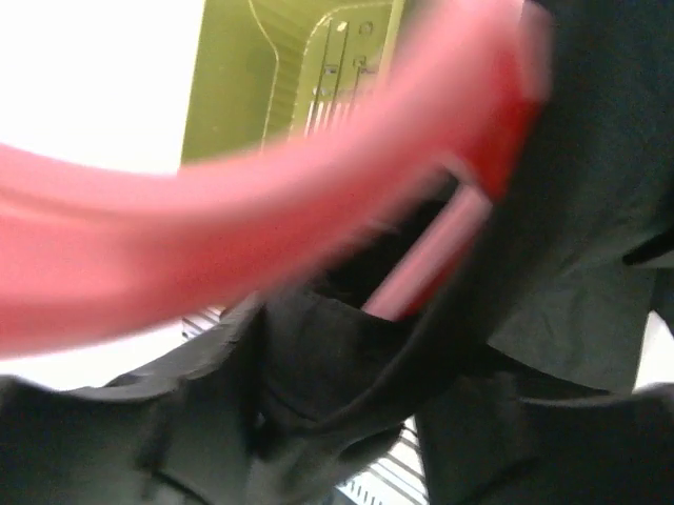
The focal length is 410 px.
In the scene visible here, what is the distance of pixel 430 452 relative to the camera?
0.09 metres

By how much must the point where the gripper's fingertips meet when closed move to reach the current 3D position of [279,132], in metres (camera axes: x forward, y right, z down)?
(0.412, -0.081, -0.181)

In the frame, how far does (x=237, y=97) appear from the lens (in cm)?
50.6

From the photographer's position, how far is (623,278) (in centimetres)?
32.4

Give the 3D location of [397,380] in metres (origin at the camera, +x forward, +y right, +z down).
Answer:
(0.084, 0.012, 0.026)

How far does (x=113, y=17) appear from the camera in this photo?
595mm

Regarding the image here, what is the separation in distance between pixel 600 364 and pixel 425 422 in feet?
1.05

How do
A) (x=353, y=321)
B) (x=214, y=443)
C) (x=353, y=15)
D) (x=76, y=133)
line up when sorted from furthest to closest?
(x=76, y=133), (x=353, y=15), (x=353, y=321), (x=214, y=443)

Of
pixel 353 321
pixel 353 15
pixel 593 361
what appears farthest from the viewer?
pixel 353 15

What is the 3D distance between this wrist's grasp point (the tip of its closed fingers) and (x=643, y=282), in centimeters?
29.3

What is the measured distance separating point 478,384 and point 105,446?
0.06 metres

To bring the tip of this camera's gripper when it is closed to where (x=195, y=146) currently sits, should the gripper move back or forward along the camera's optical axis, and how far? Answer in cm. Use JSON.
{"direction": "forward", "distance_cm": 33.9}

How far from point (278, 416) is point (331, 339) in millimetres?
24

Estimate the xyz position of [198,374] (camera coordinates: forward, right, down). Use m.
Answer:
(0.077, -0.027, 0.023)

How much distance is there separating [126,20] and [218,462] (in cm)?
72.8

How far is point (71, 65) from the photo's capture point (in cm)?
57.4

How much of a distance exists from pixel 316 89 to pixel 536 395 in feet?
1.76

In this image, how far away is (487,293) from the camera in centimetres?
8.3

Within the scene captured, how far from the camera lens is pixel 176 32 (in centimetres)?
66.5

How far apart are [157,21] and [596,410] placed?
776 millimetres

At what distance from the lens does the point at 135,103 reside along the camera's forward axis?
0.65 m

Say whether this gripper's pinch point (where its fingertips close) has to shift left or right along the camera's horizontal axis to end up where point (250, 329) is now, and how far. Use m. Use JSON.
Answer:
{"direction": "left", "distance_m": 0.022}

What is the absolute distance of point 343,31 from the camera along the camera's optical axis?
50.9 centimetres

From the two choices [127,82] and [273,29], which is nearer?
[273,29]

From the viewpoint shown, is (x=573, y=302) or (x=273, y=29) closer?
(x=573, y=302)

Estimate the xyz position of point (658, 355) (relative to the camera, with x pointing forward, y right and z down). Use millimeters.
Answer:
(323, 253, 82)
